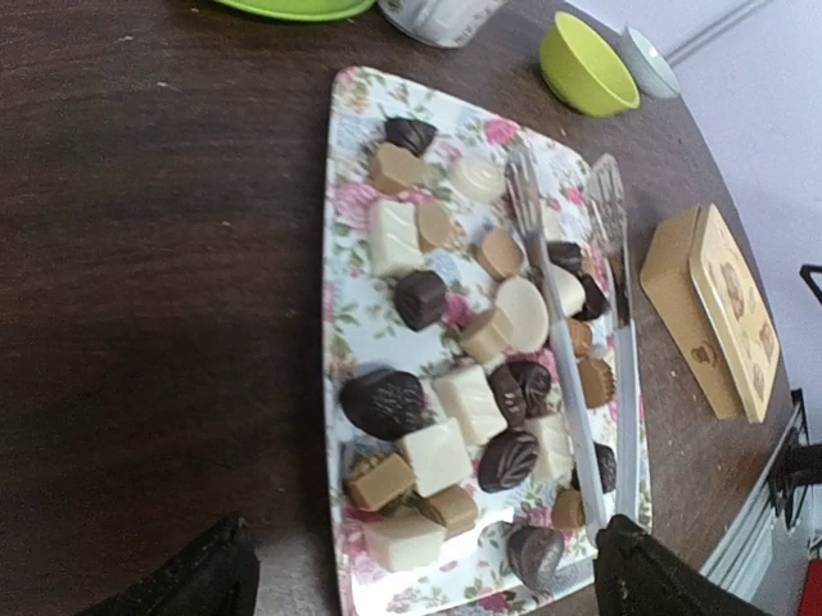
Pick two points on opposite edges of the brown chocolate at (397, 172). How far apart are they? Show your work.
True size ≈ 2.6 cm
Endpoints: (371, 162), (419, 181)
Size in the image = sqrt((419 - 371)^2 + (181 - 162)^2) = 52 px
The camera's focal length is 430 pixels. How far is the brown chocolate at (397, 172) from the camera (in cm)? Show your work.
Distance = focal length * true size / size in the image = 430 * 2.6 / 52 = 21.5 cm
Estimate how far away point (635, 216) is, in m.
0.365
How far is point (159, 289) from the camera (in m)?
0.152
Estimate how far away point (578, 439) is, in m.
0.204
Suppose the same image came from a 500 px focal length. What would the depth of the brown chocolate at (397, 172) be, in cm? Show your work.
Distance = focal length * true size / size in the image = 500 * 2.6 / 52 = 25.0 cm
